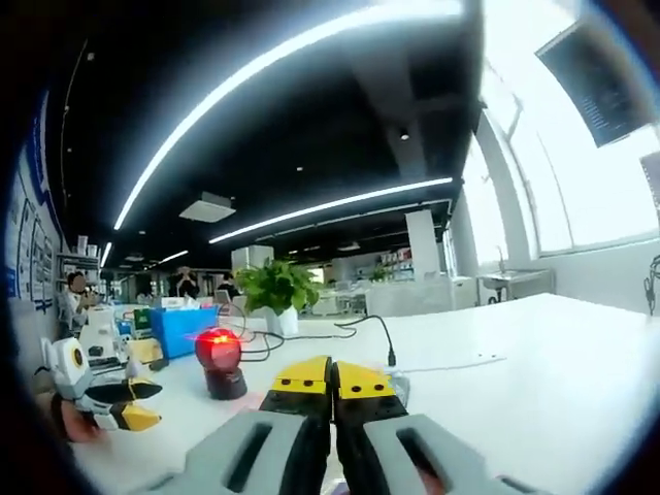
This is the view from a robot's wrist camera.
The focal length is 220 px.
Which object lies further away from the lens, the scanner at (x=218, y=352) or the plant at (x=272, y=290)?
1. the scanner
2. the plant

2

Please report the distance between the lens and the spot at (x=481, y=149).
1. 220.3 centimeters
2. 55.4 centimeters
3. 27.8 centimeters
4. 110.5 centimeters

1

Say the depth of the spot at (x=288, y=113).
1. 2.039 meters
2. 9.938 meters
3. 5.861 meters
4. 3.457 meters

1

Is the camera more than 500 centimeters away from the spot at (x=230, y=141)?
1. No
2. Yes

1

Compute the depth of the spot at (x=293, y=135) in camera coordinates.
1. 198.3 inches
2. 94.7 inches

2

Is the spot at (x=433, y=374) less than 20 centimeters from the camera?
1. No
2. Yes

1

